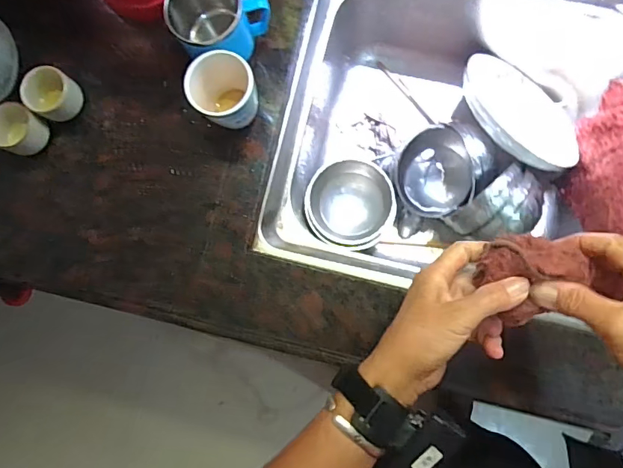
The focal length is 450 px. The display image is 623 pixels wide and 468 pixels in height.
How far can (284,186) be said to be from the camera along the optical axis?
0.569 meters

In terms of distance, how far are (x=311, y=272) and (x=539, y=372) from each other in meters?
0.269

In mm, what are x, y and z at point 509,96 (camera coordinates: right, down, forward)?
(284, -198, 642)

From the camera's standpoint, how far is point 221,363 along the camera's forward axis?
132.2 cm

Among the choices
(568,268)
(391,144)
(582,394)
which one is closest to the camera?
(568,268)

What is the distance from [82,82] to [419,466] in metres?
0.555

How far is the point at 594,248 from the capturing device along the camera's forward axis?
342 millimetres

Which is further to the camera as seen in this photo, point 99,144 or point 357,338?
point 99,144

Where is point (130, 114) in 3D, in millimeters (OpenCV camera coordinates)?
(-223, -147, 561)

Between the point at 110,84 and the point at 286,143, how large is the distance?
0.228 metres

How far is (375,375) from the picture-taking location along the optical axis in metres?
0.348

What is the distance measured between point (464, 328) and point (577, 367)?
22.6 centimetres

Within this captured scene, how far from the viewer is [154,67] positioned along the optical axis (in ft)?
1.826

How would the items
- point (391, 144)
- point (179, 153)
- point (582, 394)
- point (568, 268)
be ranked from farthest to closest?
point (391, 144) → point (179, 153) → point (582, 394) → point (568, 268)

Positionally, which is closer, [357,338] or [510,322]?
[510,322]

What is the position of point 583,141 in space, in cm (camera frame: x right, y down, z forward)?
(38.1, -13.0, 62.4)

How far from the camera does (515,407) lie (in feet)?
1.571

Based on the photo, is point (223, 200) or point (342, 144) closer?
point (223, 200)

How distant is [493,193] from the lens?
1.955 feet

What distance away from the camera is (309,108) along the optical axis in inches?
23.62

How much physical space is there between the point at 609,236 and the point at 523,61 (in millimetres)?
450

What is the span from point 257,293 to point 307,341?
0.078 meters

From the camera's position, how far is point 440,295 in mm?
368
